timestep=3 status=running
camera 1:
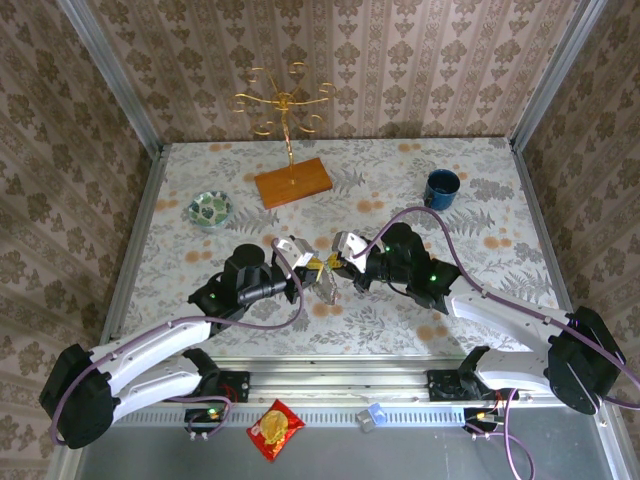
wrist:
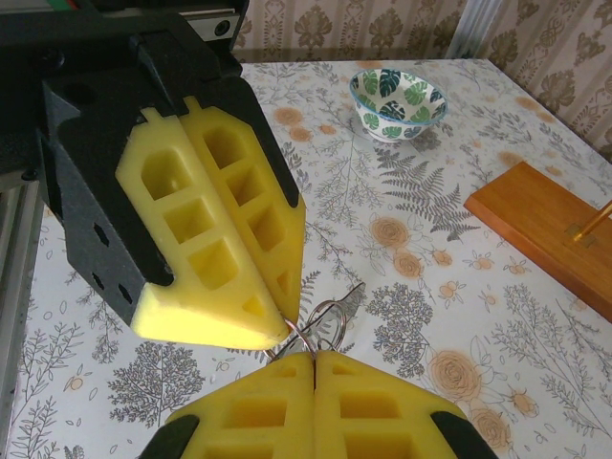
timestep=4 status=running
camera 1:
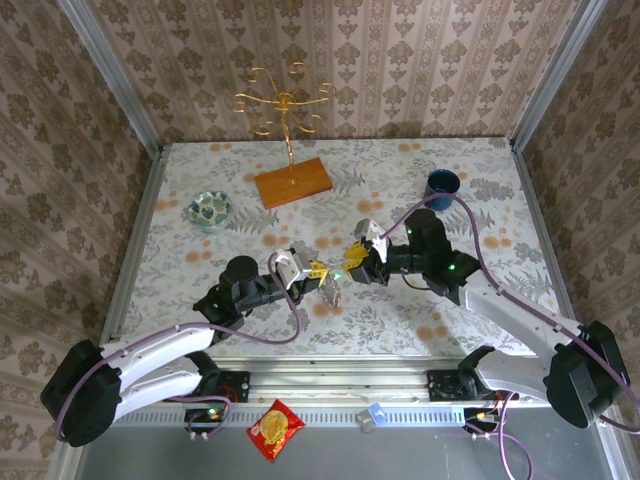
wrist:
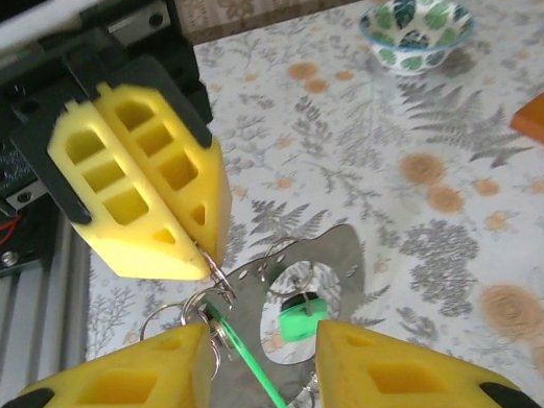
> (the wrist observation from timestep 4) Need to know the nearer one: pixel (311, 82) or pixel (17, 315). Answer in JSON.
{"result": "pixel (17, 315)"}
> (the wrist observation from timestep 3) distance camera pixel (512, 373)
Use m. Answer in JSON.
{"result_m": 0.302}
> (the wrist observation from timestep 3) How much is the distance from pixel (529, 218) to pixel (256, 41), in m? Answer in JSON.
{"result_m": 0.504}
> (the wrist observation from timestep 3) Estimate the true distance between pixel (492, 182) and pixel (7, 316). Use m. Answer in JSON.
{"result_m": 0.485}
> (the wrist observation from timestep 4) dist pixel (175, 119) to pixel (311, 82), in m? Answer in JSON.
{"result_m": 0.400}
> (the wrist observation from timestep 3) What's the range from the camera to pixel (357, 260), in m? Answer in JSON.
{"result_m": 0.355}
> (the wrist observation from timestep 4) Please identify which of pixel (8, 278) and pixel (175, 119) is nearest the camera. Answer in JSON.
{"result": "pixel (175, 119)"}
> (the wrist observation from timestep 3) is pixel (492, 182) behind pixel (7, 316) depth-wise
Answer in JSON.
{"result": true}
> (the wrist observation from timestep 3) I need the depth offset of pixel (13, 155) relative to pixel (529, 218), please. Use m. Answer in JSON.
{"result_m": -0.306}
